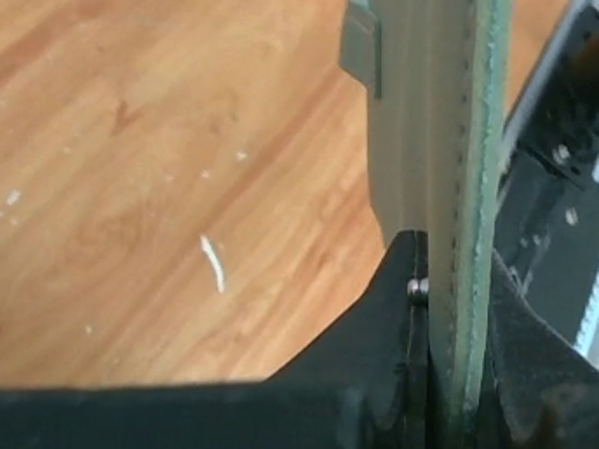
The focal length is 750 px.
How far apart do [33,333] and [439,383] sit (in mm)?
340

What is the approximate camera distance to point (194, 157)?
0.465 meters

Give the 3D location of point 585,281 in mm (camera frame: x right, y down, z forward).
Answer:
(213, 44, 538)

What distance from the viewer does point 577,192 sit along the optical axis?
56.8cm

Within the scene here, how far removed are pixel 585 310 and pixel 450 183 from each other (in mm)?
481

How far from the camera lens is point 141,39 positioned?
1.577 ft

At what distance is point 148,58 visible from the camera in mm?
478

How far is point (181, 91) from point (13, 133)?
0.315ft

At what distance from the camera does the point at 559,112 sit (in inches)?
23.07

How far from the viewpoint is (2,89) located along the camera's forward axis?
439 mm

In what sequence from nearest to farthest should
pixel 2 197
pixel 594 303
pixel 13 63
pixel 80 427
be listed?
pixel 80 427 < pixel 2 197 < pixel 13 63 < pixel 594 303

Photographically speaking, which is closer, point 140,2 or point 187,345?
point 187,345

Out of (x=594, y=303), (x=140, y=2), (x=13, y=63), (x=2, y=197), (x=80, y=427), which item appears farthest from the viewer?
(x=594, y=303)

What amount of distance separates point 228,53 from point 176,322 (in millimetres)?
180

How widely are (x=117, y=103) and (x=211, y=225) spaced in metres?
0.089

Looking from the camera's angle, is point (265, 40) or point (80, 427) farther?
point (265, 40)

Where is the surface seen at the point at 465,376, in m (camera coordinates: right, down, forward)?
(0.020, 0.018, 0.091)

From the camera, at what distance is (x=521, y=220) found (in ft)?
1.765

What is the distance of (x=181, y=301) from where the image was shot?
0.433 meters

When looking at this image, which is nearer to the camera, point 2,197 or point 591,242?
point 2,197

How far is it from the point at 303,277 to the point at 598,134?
0.976 feet

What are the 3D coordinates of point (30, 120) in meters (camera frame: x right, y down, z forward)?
(-0.141, -0.057, 0.439)

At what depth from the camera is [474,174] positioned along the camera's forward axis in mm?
86
